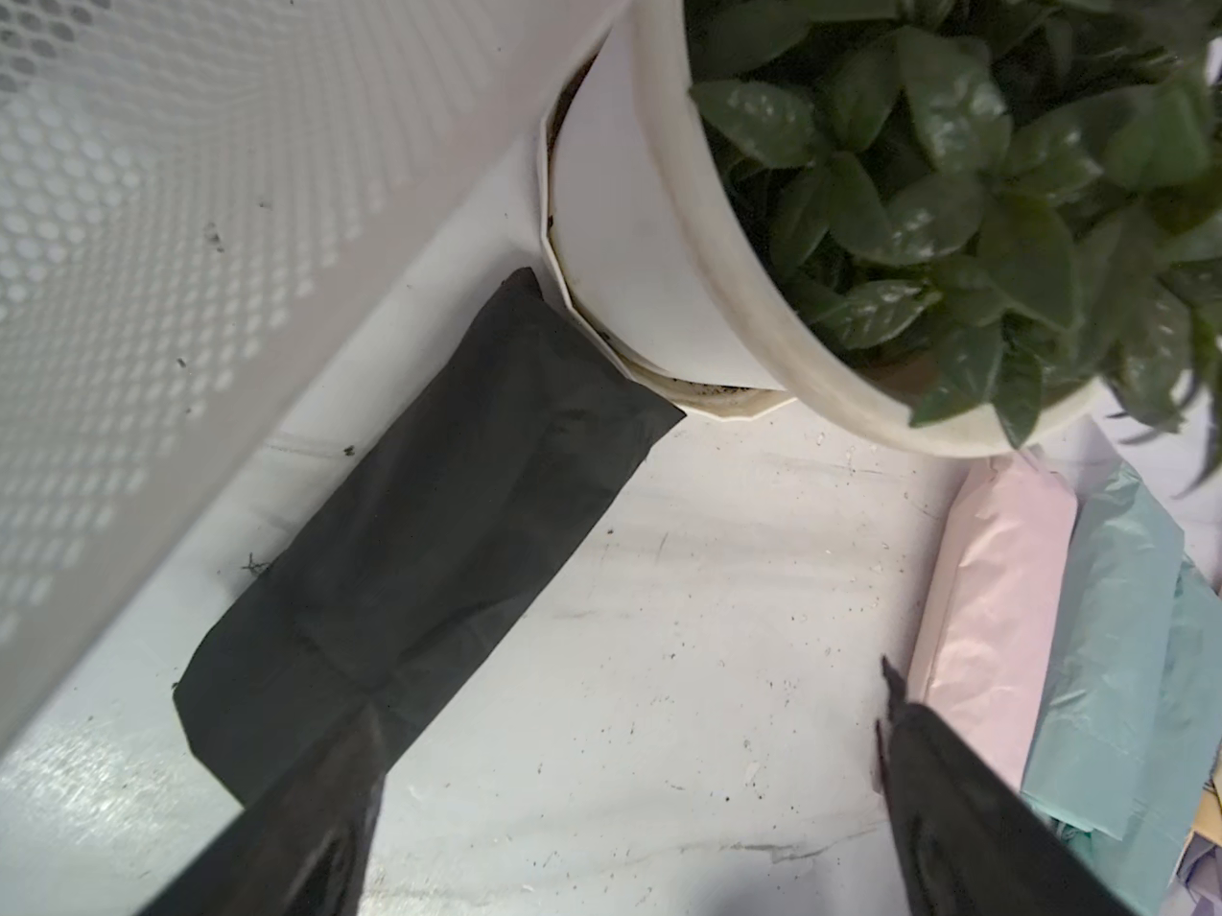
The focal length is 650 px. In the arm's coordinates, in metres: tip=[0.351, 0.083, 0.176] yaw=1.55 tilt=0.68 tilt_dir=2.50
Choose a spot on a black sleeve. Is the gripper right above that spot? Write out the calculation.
Black sleeve: pixel (429, 524)
Spot straight below the gripper: (486, 573)
Error right in the picture ≈ -0.018 m
Error up in the picture ≈ 0.017 m
Picture right, in the arm's axes = (cos(yaw), sin(yaw)) = (cos(1.55), sin(1.55)) = (0.021, 1.000)
Picture up, in the arm's axes = (-sin(yaw), cos(yaw)) = (-1.000, 0.021)
Move = error right × picture right + error up × picture up = -0.018 × (0.021, 1.000) + 0.017 × (-1.000, 0.021) = (-0.017, -0.018) m
Goal = tip + move = (0.351, 0.083) + (-0.017, -0.018) = (0.334, 0.065) m
Distance to move = √((-0.017)² + (-0.018)²) = 0.025 m
Lined up (within 0.02 m)? 0.025 ≥ 0.02, so no
